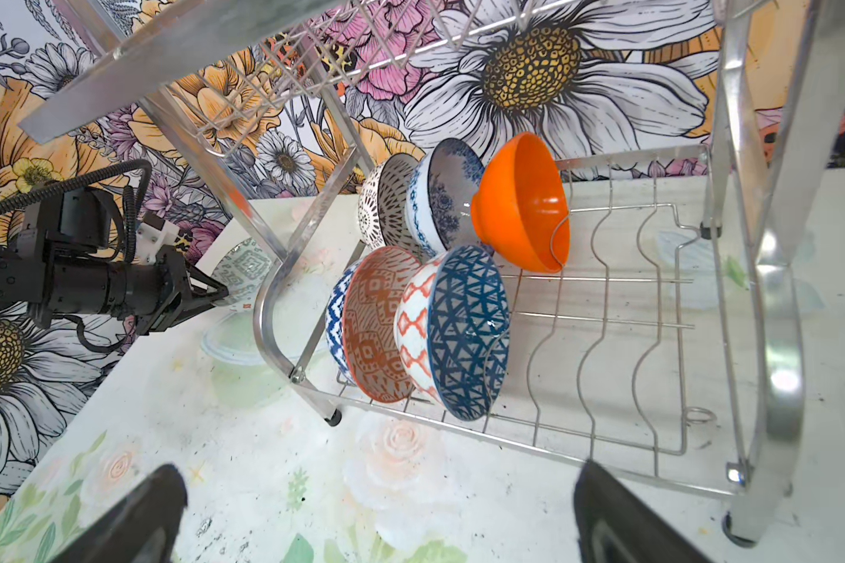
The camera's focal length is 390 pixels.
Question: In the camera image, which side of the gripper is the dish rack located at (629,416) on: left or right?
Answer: right

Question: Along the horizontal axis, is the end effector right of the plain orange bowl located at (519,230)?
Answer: no

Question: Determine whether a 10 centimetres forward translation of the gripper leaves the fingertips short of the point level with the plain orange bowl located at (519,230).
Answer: yes

